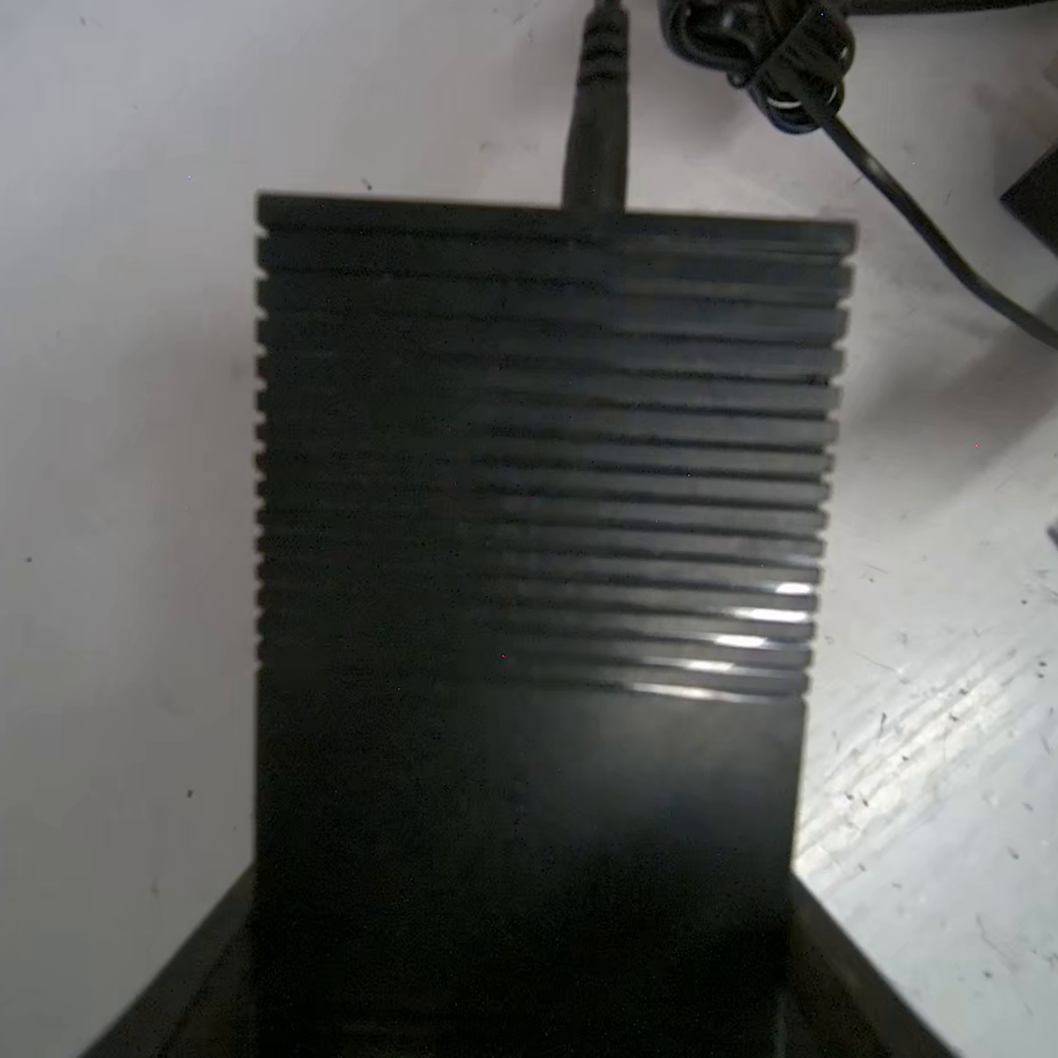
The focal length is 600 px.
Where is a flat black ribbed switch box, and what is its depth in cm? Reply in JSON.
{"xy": [537, 460], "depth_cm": 6.7}
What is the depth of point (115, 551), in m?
0.161
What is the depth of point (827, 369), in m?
0.065
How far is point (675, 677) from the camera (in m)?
0.068
